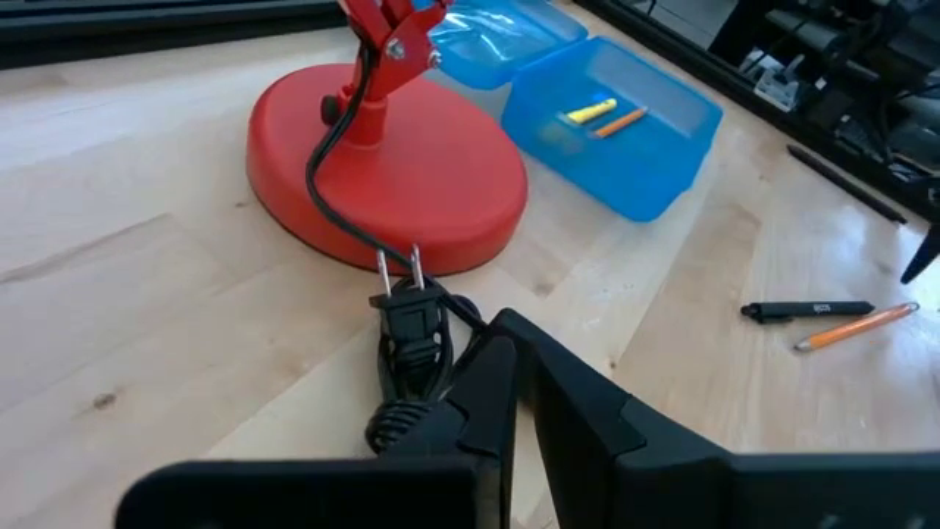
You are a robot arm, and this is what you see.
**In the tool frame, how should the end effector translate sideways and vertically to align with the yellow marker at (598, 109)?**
To center the yellow marker at (598, 109) on the tool axis, the gripper moves 9.6 centimeters to the right and 4.5 centimeters up.

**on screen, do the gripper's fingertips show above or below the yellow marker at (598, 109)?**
In the camera image, the gripper's fingertips are below the yellow marker at (598, 109).

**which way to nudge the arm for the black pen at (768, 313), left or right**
That's right.

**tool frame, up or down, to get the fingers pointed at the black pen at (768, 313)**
For pointing at the black pen at (768, 313), the required vertical shift in the gripper's frame is down.

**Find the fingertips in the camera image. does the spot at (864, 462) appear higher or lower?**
The spot at (864, 462) is lower in the camera image.

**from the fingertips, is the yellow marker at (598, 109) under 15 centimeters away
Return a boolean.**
False

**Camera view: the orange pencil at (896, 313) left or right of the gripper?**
The answer is right.

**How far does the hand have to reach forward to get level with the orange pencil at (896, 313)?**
Looks like 23.4 centimeters.

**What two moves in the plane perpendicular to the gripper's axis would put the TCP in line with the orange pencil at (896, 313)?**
Shift 31.6 centimeters to the right and 10.1 centimeters down.

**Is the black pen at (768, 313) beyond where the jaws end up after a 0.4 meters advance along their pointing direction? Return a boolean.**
False

